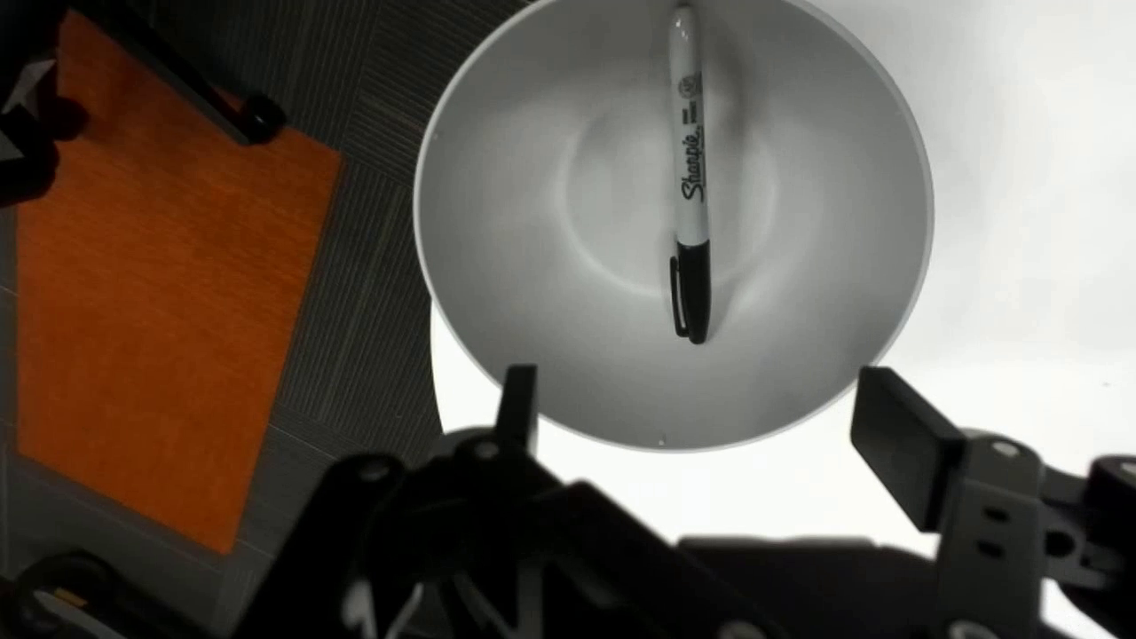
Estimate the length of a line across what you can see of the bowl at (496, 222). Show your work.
Physical size ≈ 16.9 cm
Edge pixels: (414, 225), (931, 225)
Size in pixels = 931 - 414 = 517 px
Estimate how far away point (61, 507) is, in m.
1.793
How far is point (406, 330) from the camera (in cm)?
125.9
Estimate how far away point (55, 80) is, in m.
1.176
